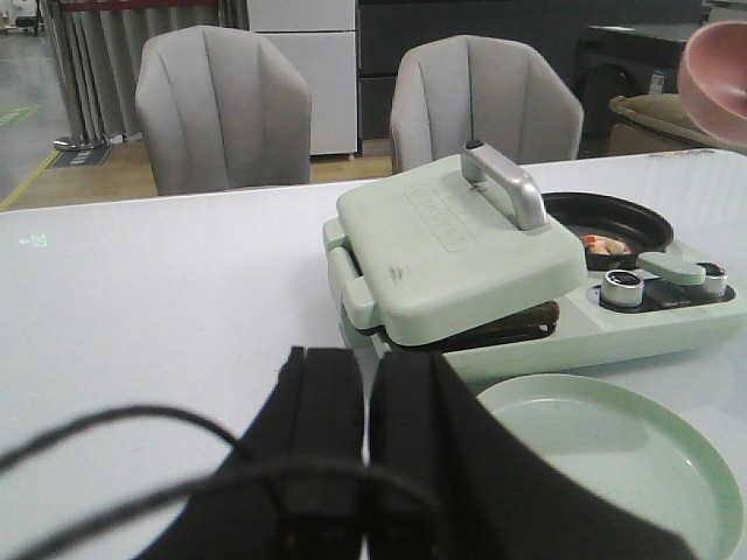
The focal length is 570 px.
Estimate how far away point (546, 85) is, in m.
1.397
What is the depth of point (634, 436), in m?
0.431
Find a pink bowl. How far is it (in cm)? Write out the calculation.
Position in the image: (712, 81)
Endpoints: (712, 23), (712, 134)
Span in the image = 134 - 23 = 111 px
Real span ≈ 10.4 cm
Distance = focal length * real span / span in the image = 570 * 10.4 / 111 = 53.4 cm
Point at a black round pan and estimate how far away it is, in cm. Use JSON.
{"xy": [628, 222], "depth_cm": 64.8}
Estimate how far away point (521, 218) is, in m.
0.464
